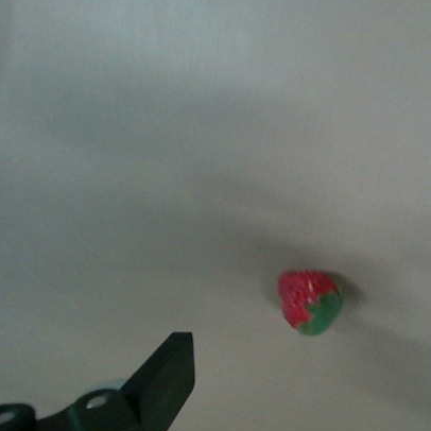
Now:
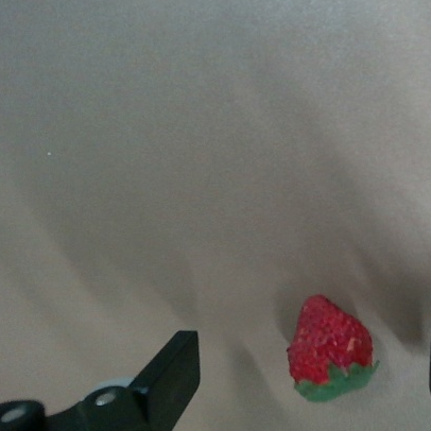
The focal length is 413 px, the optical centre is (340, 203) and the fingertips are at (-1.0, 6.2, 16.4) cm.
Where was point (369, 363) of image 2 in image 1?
[336, 291]
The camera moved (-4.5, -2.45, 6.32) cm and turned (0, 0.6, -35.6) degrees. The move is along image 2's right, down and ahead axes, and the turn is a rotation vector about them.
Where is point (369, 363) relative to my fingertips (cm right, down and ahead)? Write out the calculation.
In image 1: (336, 291)
Lens distortion: small
Without the rotation = (336, 291) rotated by (0, -0.6, 35.6) degrees = (281, 271)
Shift in y = 271 - 363 = -92 px
Pixels from centre = 271 - 203 = 68 px
Depth = (focal length * move down - pixels from centre * move ahead) / shift = (413 * (-2.45) - 68 * 6.32) / (-92) = (-1011.85 - 429.76) / (-92) = -1441.61 / (-92) = 15.7 cm
Right of the camera = (x - centre x) * depth / focal length = (369 - 340) * 15.7 / 413 = 1.1 cm
Down from the camera = (y - centre y) * depth / focal length = (363 - 203) * 15.7 / 413 = 6.1 cm
Offset = (right, down, depth) - fingertips = (1.1, 6.1, 15.7) - (-1.0, 6.2, 16.4) = (2.1, -0.1, -0.7) cm
Would the fingertips close on that exact spot? maybe
